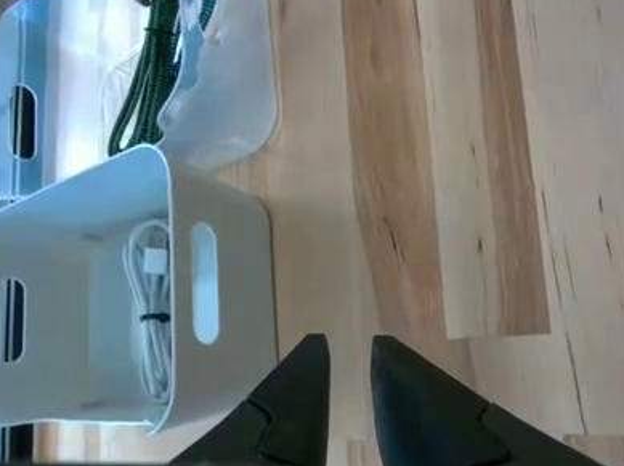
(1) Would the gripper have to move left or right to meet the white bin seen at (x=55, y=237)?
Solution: left
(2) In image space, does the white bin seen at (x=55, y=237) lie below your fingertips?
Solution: no
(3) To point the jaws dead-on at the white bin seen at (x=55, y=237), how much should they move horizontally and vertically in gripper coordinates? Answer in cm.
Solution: left: 19 centimetres, then down: 5 centimetres
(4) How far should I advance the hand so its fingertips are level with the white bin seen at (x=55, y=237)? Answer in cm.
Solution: 27 centimetres
